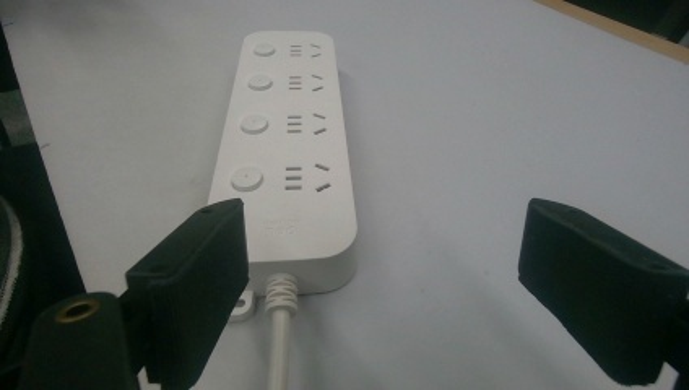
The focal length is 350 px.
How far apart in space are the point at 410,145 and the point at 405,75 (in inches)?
3.63

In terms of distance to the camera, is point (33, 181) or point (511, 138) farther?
point (33, 181)

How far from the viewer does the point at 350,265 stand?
0.532 feet

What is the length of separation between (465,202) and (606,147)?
0.135 m

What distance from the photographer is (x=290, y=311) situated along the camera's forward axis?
14.3 cm

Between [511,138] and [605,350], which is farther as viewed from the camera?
[511,138]

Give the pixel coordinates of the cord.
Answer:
[278,342]

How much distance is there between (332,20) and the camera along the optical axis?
36.8 cm

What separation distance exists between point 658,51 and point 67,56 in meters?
0.572

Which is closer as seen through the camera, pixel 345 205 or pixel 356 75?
pixel 345 205

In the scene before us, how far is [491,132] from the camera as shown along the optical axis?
0.260 meters

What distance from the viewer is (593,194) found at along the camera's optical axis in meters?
0.225

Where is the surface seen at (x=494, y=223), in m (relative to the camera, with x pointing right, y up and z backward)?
(0.087, -0.017, -0.204)

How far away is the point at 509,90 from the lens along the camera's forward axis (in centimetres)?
30.0

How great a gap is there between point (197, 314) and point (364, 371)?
0.100 metres

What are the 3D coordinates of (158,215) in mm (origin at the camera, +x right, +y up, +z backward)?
(-101, -11, -192)

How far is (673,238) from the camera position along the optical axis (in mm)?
206

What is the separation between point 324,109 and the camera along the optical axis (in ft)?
0.689
